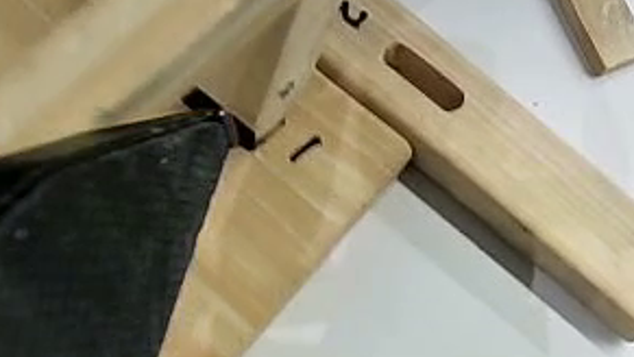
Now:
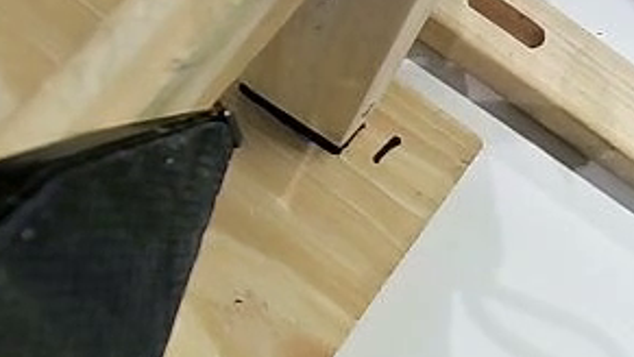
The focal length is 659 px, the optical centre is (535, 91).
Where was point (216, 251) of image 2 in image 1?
hidden
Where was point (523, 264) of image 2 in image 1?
[411, 354]
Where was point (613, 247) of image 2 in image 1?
[518, 342]
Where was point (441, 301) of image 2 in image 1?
out of view
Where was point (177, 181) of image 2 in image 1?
on the gripper
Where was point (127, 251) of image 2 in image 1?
on the gripper
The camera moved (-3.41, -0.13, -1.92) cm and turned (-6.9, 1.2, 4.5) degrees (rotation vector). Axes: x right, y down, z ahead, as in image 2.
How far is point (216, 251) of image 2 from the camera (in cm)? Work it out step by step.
Same point in image 1: hidden, so can't triangulate
Depth by eye: about 18.4 cm
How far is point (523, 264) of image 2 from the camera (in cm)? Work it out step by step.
Same point in image 1: (411, 354)
Lens distortion: small
With the camera's turn undone = (411, 354) rotated by (6.9, -1.2, -4.5) degrees = (419, 276)
Disparity in x = 419 - 523 = -104 px
Pixels from centre = 419 - 535 = -116 px
Depth = (focal length * move right - pixels from centre * move ahead) / disparity = (659 * (-3.41) - (-116) * (-1.92)) / (-104) = (-2247.19 - 222.72) / (-104) = -2469.91 / (-104) = 23.7 cm
